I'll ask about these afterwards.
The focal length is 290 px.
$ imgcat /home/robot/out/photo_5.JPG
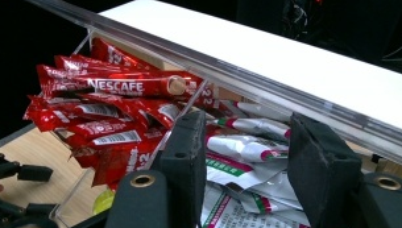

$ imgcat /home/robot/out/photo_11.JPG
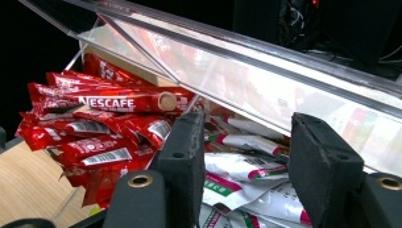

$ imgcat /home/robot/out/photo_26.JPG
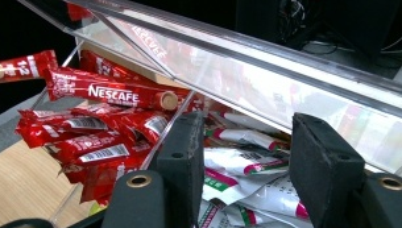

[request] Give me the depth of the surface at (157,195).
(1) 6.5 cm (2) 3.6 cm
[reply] 1
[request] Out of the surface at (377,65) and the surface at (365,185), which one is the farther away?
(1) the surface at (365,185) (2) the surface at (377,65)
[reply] 2
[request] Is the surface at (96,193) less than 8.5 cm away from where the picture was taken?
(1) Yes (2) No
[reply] 2
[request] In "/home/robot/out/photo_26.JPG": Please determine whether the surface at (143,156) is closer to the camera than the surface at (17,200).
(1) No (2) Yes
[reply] 2
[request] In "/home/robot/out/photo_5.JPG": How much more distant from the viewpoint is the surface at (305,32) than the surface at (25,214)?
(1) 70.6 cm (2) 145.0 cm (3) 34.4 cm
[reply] 2
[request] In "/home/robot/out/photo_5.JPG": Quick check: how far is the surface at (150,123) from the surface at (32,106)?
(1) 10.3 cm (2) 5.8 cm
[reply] 1
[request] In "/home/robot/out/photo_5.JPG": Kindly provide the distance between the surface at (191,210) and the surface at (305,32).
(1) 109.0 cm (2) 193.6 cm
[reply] 2
